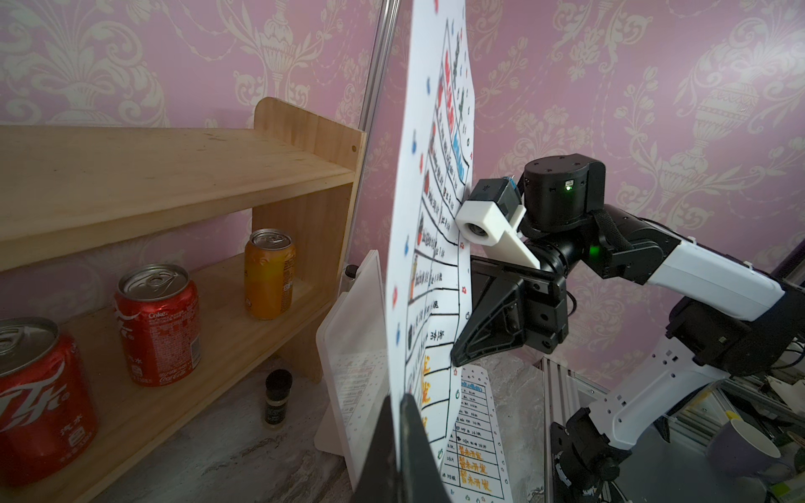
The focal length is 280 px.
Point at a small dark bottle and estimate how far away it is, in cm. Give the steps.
Position in the image: (281, 379)
Endpoints: (270, 427), (281, 369)
Size in pixels = √((281 - 270)² + (427 - 369)²) = 59 px
Real size ≈ 10.6 cm
Depth = focal length · real size / size in pixels = 280 · 10.6 / 59 = 50.3 cm
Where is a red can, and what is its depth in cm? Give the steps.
Position in the image: (157, 294)
Endpoints: (154, 264), (161, 385)
Size in pixels = √((161 - 154)² + (385 - 264)²) = 121 px
Real size ≈ 11.9 cm
Depth = focal length · real size / size in pixels = 280 · 11.9 / 121 = 27.5 cm
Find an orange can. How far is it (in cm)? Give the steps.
Position in the image: (269, 255)
Endpoints: (270, 229), (270, 319)
Size in pixels = 319 - 229 = 90 px
Real size ≈ 12.2 cm
Depth = focal length · real size / size in pixels = 280 · 12.2 / 90 = 38.0 cm
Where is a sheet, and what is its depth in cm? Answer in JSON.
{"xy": [473, 468], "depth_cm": 53.2}
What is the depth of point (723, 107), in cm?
54.7
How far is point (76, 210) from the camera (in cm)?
17.2
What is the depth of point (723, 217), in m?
0.59
